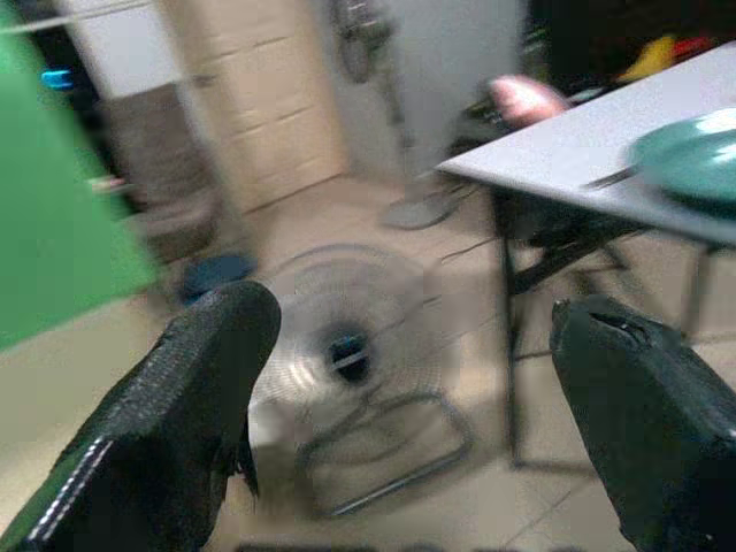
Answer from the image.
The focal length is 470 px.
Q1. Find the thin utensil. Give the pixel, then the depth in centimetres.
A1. (611, 178), 50.2 centimeters

